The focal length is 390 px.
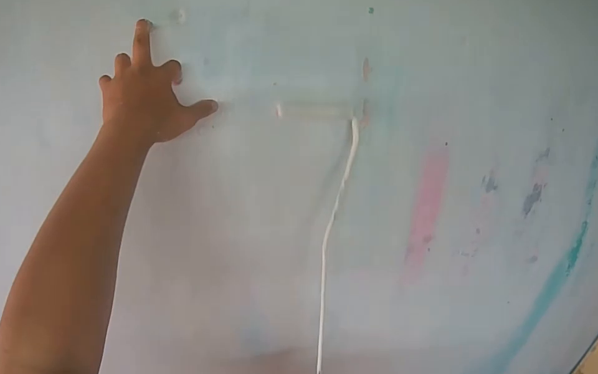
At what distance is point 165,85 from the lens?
41.2cm

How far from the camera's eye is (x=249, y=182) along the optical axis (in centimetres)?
59.2

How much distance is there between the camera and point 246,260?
0.65 metres

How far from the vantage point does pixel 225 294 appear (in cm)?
68.0

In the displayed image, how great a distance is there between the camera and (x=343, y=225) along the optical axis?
664mm

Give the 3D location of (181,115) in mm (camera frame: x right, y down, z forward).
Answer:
(-125, -82, 403)

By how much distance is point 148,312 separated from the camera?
2.162 feet

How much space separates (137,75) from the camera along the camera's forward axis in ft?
1.29

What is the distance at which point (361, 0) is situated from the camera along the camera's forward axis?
50.0 cm

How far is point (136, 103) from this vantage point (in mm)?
359
